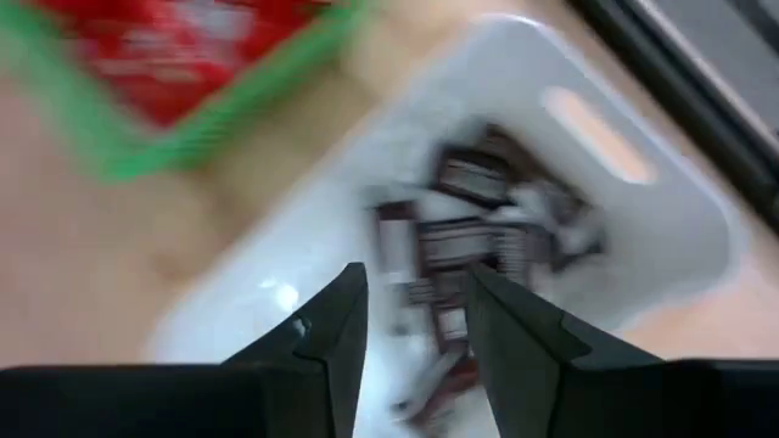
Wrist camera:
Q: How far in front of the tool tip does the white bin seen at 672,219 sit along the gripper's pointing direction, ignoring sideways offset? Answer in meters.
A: The white bin seen at 672,219: 0.059 meters.
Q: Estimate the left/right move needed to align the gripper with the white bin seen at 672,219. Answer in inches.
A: Should be 4.3 inches right.
